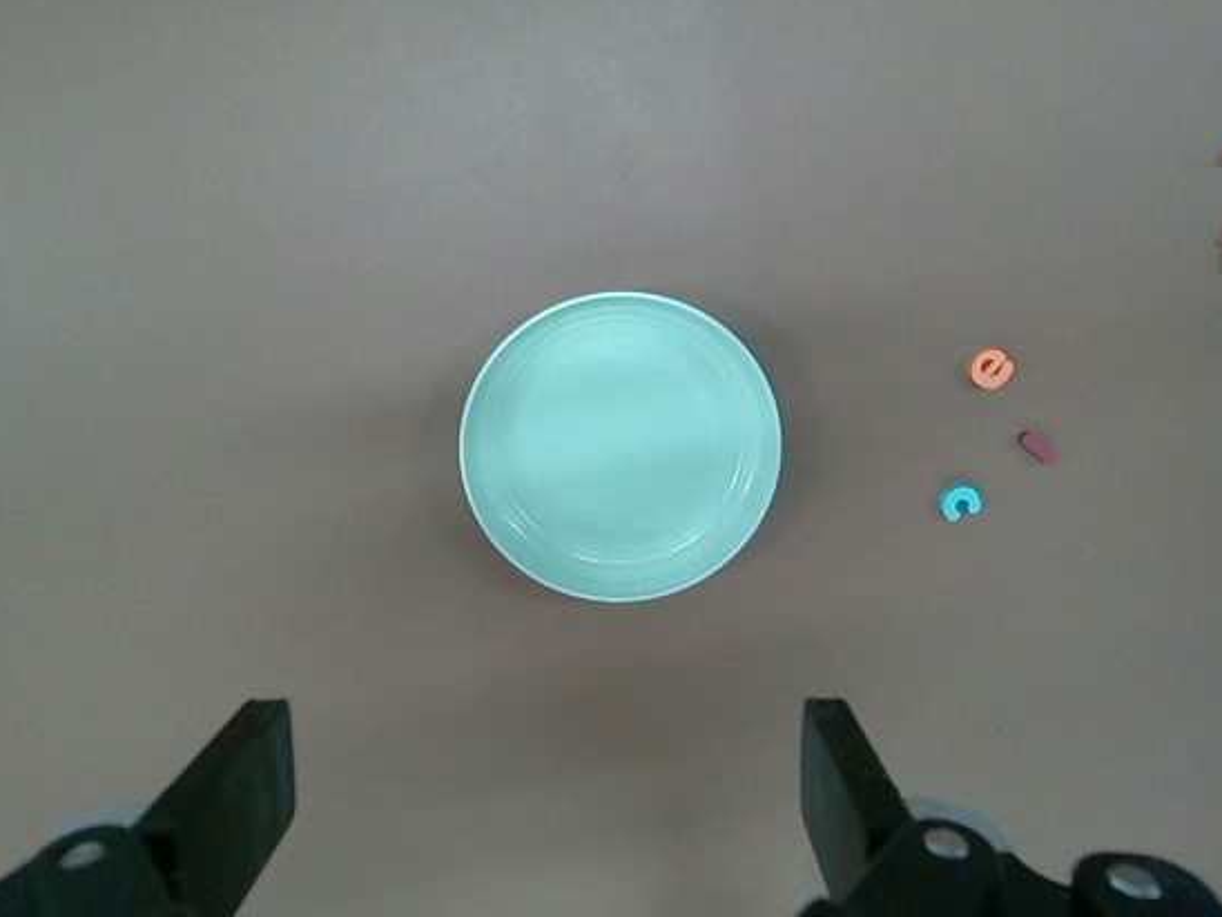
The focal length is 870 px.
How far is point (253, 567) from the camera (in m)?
0.565
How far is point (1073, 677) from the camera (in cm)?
59.8
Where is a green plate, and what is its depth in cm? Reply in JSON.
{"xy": [621, 436], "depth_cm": 55.1}
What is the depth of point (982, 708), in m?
0.601
